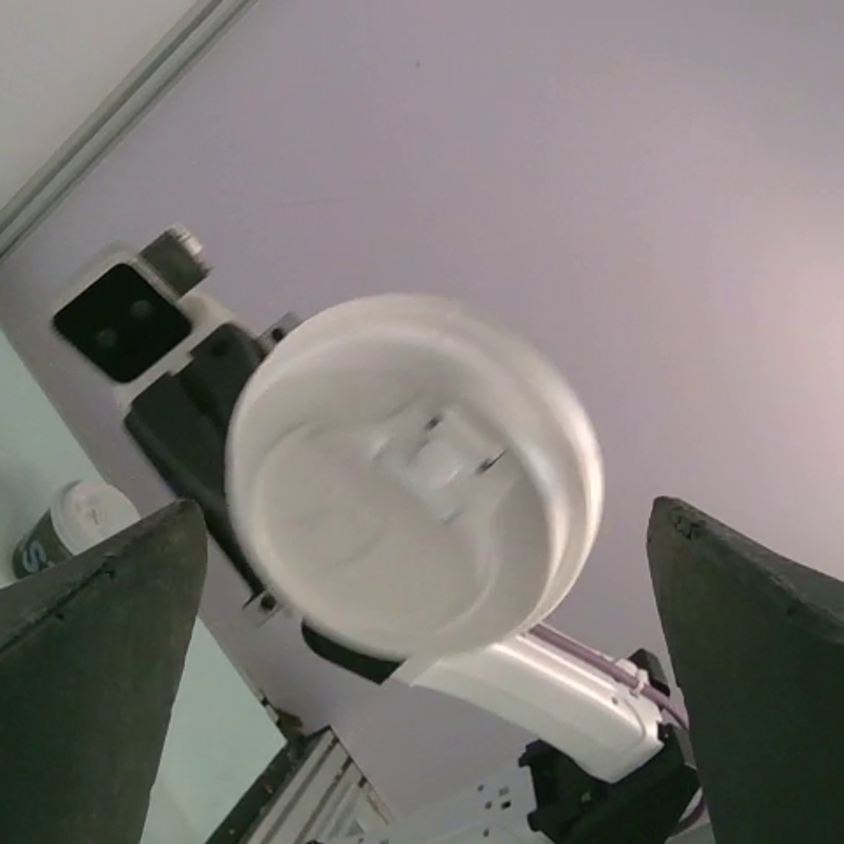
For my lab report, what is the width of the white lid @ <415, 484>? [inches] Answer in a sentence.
The white lid @ <415, 484> is approximately 3.4 inches in width.
